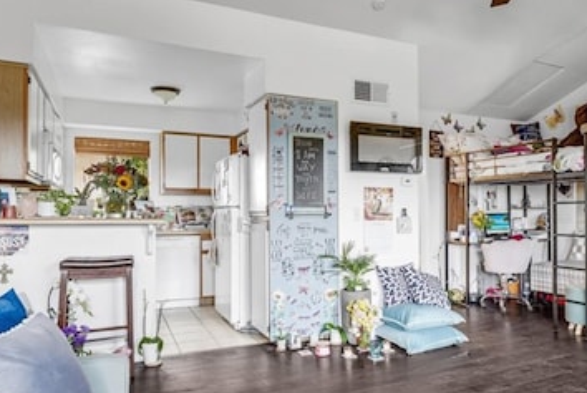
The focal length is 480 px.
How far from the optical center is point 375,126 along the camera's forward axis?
457 cm

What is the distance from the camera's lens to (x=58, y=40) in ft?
13.5

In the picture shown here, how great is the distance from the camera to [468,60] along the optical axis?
202 inches

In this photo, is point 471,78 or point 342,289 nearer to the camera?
point 342,289

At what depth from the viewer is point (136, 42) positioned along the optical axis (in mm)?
4070

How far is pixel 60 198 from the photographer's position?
3824mm

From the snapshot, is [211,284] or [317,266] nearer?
[317,266]

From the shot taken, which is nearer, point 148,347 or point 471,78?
point 148,347

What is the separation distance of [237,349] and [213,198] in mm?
2701

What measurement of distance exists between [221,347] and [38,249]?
1623 mm

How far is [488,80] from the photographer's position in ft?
18.0

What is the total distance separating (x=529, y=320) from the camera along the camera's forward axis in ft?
15.7

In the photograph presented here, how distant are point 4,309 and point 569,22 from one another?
5103 mm

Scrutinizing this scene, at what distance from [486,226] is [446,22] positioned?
8.73 ft

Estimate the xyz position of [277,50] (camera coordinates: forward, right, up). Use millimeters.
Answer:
(4382, -113, 1292)

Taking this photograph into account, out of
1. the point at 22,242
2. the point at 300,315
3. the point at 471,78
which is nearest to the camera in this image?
the point at 22,242

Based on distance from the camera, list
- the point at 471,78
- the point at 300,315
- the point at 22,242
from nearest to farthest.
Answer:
the point at 22,242
the point at 300,315
the point at 471,78

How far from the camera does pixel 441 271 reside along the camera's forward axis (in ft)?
20.0

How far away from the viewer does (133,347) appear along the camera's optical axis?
3.72 m

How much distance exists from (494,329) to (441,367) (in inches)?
53.9

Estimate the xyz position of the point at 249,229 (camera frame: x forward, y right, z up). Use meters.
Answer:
(4.88, -0.40, -0.33)

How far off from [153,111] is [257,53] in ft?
8.36

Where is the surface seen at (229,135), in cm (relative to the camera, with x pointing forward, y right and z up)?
(674, -82, 82)
